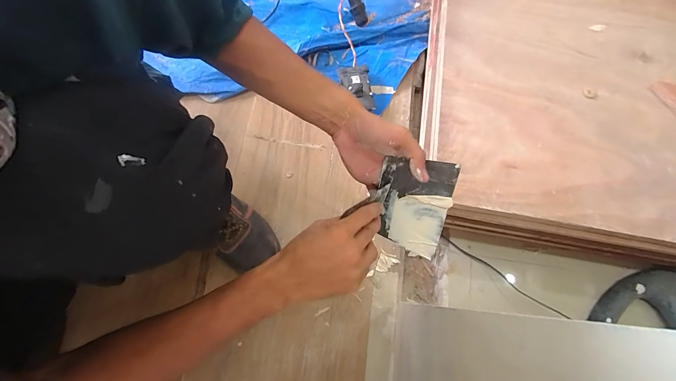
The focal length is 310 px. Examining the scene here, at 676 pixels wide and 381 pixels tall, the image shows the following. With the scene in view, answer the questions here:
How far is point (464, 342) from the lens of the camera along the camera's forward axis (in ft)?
1.09

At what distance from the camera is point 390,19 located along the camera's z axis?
32.63 inches

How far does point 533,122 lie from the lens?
59.3 cm

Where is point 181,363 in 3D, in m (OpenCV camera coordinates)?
(-0.148, 0.163, 0.294)

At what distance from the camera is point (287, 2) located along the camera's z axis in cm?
81.0

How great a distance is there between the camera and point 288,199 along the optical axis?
0.67 m

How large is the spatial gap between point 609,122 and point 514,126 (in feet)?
0.65

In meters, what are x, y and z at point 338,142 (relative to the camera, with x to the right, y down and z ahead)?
(0.000, -0.062, 0.400)

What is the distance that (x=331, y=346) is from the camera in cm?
58.6

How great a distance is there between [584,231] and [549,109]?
0.778 ft

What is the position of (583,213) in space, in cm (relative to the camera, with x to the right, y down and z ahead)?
(42.6, 4.0, 54.0)

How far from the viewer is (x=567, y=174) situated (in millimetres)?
562

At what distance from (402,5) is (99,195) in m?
0.91

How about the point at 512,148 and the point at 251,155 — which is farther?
the point at 251,155

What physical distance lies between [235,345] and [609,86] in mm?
899

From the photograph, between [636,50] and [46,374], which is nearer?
[46,374]

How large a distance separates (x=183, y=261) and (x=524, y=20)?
2.889 ft

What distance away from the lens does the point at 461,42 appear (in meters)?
0.64

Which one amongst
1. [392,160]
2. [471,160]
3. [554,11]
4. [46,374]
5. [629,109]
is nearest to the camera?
[46,374]

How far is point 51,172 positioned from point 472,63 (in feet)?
2.19

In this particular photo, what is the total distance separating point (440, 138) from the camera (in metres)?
0.57

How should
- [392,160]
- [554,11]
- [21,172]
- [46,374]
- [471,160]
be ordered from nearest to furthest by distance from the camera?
[21,172], [46,374], [392,160], [471,160], [554,11]

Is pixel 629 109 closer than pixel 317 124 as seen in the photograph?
No
